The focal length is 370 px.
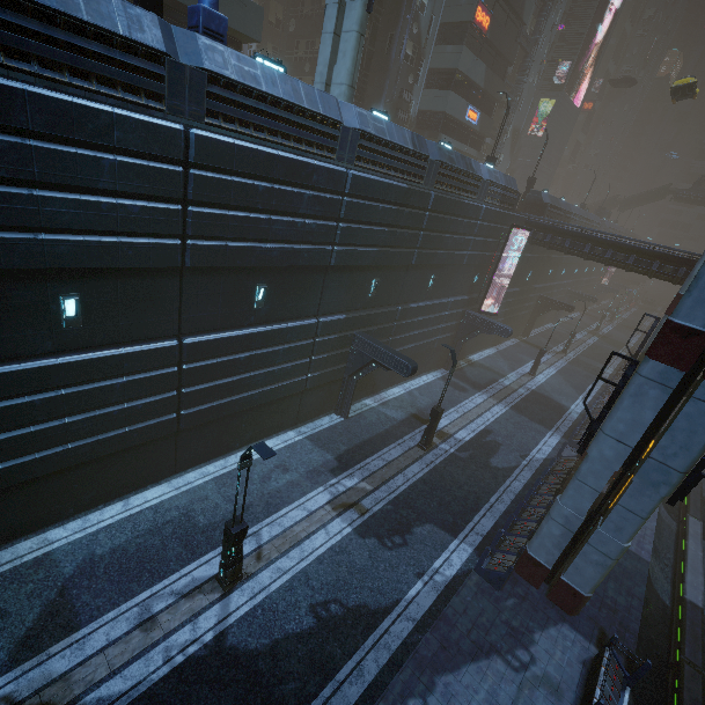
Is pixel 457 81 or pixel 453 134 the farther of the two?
pixel 453 134

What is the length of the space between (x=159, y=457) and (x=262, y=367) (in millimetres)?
4937

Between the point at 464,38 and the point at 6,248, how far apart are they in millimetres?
34796

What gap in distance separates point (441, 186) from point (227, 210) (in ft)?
40.4

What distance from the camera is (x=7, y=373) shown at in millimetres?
8778

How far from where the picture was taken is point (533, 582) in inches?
528

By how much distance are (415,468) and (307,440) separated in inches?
211

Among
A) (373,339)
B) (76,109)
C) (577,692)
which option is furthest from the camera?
(373,339)

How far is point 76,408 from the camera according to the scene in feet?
33.8

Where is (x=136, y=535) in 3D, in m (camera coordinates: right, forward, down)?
(-6.99, 11.91, 5.90)

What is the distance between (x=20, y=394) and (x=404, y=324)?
56.0 ft

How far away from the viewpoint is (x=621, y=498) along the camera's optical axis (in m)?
11.2

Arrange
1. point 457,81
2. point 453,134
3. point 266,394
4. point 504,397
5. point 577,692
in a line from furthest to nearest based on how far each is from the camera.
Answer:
point 453,134 > point 457,81 > point 504,397 > point 266,394 > point 577,692

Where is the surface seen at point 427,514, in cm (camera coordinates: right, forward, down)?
(312, 1547, 673)

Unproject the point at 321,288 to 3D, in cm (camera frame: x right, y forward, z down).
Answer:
(-132, 1560, -269)

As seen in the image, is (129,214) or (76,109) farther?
(129,214)

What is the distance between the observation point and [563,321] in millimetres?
53445

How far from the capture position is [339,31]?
15223 mm

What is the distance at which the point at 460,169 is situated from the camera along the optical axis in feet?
64.6

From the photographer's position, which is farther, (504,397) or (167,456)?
(504,397)

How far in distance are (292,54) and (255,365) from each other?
33.9 meters

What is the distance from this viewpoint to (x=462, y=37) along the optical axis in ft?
95.8

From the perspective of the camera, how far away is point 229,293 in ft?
41.0
